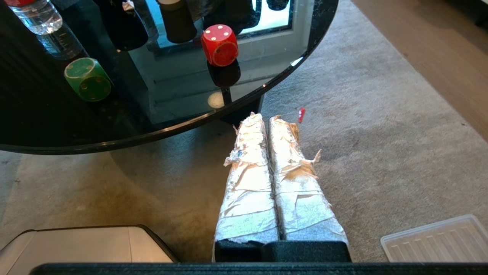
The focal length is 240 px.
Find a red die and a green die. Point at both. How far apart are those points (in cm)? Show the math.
Red die: pixel (219, 41), depth ≈ 36.0 cm
Green die: pixel (85, 75), depth ≈ 34.3 cm
Offset across the image ≈ 19.6 cm
Depth offset = 36.0 − 34.3 = 1.7 cm
Straight-line distance = √(offset across the image² + depth offset²) = √(19.6² + 1.7²) = 19.7 cm
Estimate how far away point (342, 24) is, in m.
1.147
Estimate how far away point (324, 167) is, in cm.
76.4
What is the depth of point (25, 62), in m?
0.446
